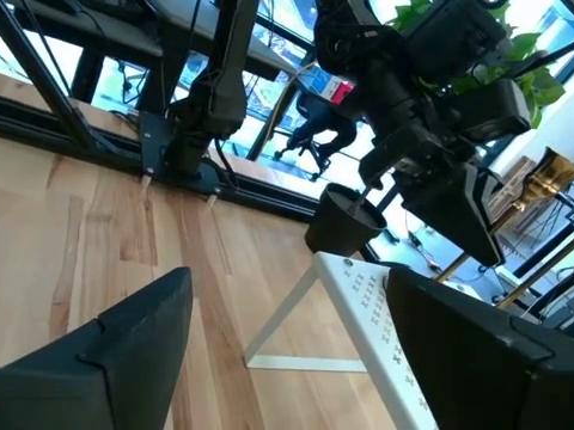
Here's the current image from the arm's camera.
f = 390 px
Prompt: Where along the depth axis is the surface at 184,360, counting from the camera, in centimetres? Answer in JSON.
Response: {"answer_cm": 36.3}

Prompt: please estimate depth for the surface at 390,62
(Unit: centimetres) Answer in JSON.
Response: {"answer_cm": 37.5}

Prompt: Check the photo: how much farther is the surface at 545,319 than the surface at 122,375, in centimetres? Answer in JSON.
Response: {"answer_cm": 298.2}

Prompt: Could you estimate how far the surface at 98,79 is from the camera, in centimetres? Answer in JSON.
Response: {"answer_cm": 137.2}

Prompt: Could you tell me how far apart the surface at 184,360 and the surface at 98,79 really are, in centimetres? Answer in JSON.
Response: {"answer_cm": 133.3}

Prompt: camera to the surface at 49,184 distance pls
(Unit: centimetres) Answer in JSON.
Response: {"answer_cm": 44.7}

